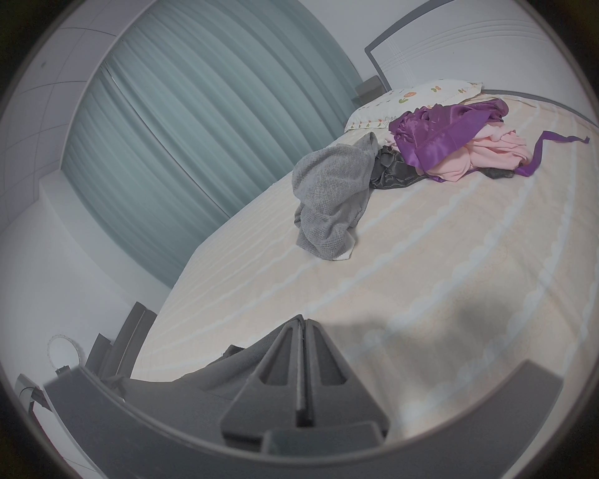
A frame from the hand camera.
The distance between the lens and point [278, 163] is 131 centimeters.
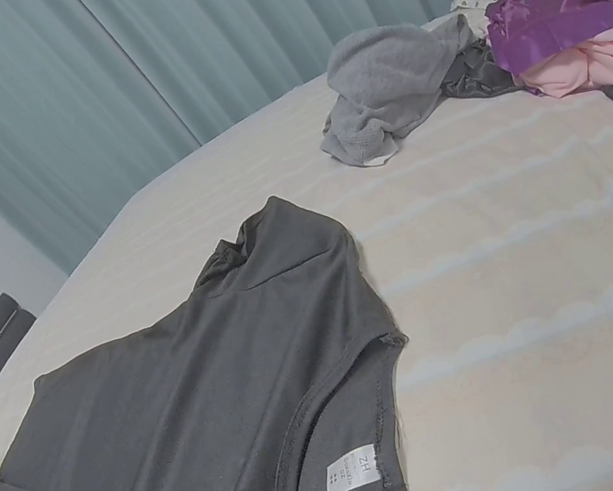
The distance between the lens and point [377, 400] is 18 centimeters.
